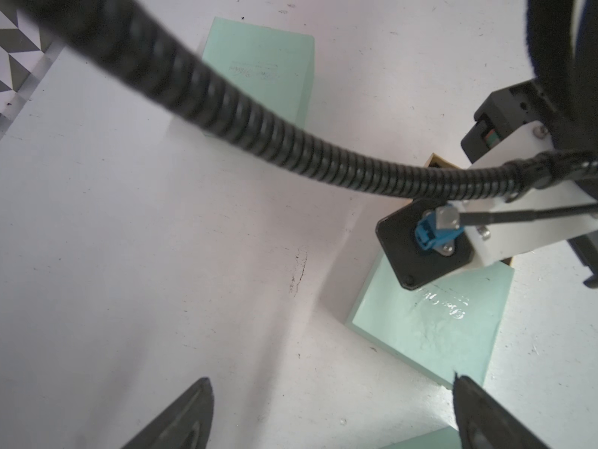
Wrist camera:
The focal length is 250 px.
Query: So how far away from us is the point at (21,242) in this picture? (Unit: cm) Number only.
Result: 21.3
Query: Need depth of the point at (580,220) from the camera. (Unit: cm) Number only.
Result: 9.4
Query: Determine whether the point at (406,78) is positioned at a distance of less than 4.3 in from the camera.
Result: No
